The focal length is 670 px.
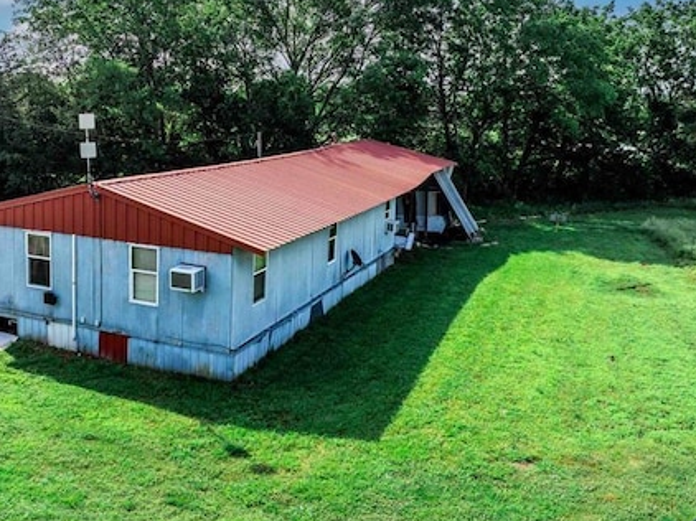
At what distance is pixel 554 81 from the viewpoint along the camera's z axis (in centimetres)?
2851

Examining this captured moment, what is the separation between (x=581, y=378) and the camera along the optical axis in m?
11.8

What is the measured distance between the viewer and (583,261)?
68.2 ft

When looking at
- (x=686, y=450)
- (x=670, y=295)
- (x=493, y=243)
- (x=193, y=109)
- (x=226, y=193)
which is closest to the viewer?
(x=686, y=450)

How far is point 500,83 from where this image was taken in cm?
2900

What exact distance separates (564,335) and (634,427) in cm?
398

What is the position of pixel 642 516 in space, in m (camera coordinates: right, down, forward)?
(3.17, 2.76, 7.86)

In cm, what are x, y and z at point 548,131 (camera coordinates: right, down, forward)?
(980, -642, 3371)

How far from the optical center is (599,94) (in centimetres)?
2774

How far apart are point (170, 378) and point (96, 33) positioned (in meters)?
20.8

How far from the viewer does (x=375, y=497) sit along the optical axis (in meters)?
7.80

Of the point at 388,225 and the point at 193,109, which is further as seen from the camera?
the point at 193,109

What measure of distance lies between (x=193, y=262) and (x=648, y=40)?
103 ft

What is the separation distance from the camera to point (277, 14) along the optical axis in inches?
1146

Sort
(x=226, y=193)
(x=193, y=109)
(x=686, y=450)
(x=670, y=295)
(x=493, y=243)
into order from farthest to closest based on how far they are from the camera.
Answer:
(x=193, y=109)
(x=493, y=243)
(x=670, y=295)
(x=226, y=193)
(x=686, y=450)

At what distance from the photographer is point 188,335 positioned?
1068 cm

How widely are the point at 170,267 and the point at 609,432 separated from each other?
22.4 feet

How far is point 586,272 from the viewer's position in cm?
1928

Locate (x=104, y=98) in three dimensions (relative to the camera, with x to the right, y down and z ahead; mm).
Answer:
(-9940, -6634, 26256)

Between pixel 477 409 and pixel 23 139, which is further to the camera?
pixel 23 139

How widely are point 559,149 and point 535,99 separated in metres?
5.49

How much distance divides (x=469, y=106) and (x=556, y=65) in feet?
13.9

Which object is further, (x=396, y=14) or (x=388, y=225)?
(x=396, y=14)
